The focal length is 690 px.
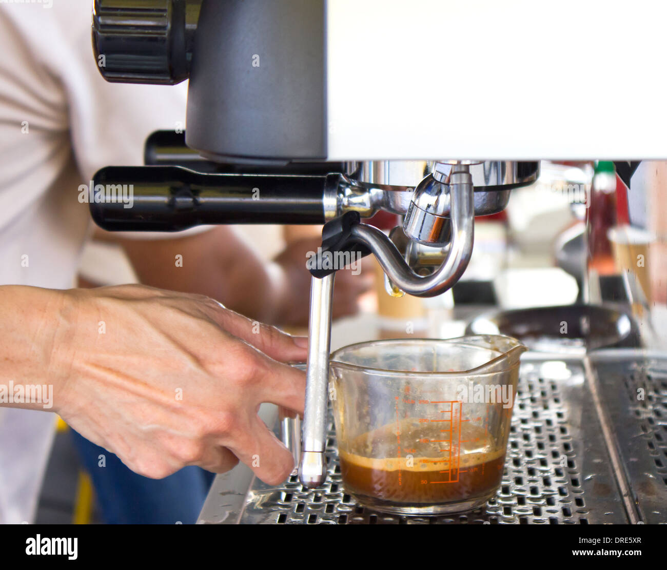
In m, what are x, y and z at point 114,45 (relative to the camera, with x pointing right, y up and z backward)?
(-0.11, 0.12, -0.34)

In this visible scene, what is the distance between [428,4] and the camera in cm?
29

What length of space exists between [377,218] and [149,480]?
1.78 feet

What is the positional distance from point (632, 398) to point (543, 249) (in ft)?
6.40

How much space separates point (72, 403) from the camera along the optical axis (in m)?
0.43

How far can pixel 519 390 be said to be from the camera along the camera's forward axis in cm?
66

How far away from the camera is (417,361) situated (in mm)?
498

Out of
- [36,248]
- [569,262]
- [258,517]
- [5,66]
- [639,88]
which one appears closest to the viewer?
[639,88]

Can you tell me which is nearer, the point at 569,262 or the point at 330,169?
the point at 330,169

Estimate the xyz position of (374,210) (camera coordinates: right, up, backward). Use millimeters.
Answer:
(24, 44, -403)

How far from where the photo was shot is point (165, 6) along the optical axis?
33 cm

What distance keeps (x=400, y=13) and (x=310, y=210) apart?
0.15 meters

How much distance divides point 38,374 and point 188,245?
1.79 ft

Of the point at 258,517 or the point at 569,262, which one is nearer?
the point at 258,517

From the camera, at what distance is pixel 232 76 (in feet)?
1.02

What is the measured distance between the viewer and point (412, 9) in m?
0.29

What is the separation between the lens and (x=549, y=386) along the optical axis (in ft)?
2.18

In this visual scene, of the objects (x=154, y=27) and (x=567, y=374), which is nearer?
(x=154, y=27)

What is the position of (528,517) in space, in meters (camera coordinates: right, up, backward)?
(0.12, -0.15, -0.44)

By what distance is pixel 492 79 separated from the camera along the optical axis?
0.29 m

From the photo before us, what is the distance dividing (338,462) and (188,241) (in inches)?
20.2

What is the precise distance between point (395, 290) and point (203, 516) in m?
0.20

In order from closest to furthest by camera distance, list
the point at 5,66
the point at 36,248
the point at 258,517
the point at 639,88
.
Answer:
1. the point at 639,88
2. the point at 258,517
3. the point at 5,66
4. the point at 36,248
